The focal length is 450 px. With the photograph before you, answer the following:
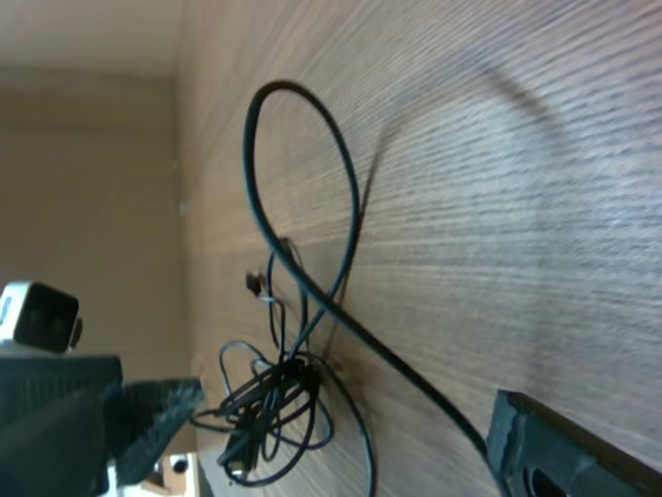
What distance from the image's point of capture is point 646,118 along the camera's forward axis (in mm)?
106

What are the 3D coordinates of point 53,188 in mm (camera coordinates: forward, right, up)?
(826, -536, 116)

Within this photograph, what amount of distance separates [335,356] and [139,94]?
0.820 metres

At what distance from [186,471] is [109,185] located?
1554 millimetres

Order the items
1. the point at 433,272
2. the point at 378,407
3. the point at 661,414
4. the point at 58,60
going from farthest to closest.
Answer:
1. the point at 58,60
2. the point at 378,407
3. the point at 433,272
4. the point at 661,414

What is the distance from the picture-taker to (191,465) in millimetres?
1905

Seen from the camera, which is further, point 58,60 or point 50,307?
point 58,60

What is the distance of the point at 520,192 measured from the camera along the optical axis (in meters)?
0.139

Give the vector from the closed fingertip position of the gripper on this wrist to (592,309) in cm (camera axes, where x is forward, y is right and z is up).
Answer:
(2.7, 7.5, 1.9)

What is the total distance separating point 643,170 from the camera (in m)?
0.108

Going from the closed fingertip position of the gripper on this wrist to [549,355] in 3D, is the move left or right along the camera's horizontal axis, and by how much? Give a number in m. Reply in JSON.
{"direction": "right", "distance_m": 0.070}

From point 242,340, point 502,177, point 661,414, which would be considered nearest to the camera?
point 661,414

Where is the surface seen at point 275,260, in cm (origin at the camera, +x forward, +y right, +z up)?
(35.7, -4.5, -0.9)

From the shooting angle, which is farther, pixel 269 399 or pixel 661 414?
pixel 269 399

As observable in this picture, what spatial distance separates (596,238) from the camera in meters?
0.119

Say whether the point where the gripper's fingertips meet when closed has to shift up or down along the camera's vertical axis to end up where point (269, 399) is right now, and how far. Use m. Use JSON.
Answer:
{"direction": "down", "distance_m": 0.058}

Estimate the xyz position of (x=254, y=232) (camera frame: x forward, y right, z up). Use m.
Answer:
(0.405, -0.070, 0.014)

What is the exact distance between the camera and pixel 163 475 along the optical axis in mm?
1923

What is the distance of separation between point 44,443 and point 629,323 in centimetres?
12.8

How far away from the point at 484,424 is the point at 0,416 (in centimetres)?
21.8

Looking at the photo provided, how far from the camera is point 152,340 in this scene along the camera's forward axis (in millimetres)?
886

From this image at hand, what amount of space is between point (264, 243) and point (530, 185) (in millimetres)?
271

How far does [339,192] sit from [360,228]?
1.14 inches

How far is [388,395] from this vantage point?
0.216 m

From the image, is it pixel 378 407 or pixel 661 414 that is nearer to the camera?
pixel 661 414

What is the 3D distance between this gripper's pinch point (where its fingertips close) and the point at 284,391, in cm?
19.4

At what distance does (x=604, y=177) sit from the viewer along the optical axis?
11.6 cm
